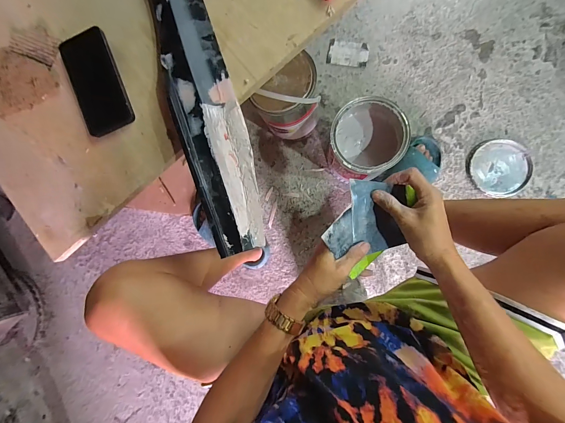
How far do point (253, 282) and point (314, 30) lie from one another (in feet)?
2.173

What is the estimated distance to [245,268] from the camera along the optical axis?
0.835 meters

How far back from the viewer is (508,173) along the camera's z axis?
28.18 inches

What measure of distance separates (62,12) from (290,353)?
2.201 feet

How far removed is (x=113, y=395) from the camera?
2.951ft

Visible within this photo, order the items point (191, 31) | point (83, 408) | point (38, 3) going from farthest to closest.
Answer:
point (83, 408), point (38, 3), point (191, 31)

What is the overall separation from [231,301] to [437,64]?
32.57 inches

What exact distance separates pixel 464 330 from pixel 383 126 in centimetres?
47.8

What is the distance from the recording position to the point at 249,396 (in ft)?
1.128

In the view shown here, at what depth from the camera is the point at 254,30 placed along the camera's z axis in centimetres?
41.4

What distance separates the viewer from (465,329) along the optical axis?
321 mm

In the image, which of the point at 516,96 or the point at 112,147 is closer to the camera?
the point at 112,147

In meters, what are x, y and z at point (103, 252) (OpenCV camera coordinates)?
(-0.601, 0.138, 0.905)

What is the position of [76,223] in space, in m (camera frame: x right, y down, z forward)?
(-0.339, 0.019, 0.442)

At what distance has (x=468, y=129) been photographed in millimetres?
741

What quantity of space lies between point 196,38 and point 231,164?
8.08 inches

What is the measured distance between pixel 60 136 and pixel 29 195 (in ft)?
0.368

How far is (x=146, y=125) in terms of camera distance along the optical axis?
43.1 centimetres

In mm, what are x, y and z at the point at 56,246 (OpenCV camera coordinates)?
(-375, 58, 446)

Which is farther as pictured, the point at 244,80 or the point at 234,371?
the point at 244,80

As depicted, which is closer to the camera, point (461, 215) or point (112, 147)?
point (112, 147)

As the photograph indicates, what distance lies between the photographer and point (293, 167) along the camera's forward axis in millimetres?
812

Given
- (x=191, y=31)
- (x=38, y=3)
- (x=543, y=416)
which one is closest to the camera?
(x=543, y=416)
